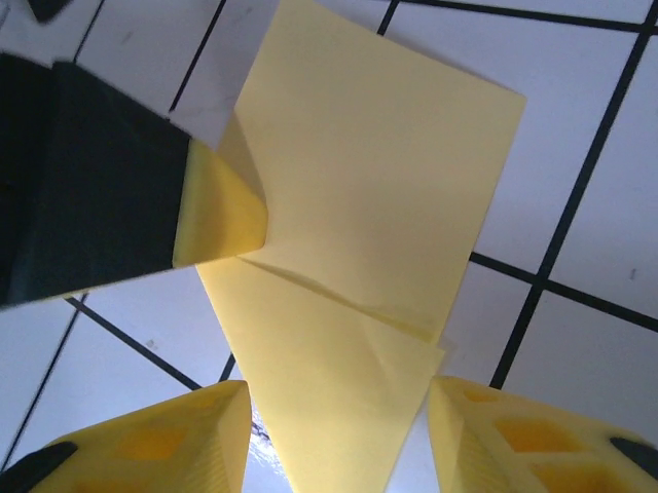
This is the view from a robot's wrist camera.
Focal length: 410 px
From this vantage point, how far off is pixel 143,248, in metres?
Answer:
0.100
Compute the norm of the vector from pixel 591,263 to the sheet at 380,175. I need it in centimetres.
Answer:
8.3
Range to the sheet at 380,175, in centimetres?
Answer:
16.9
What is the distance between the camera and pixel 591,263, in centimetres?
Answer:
13.8
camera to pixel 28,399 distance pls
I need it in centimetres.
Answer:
21.8
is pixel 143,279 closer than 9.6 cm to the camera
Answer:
No.
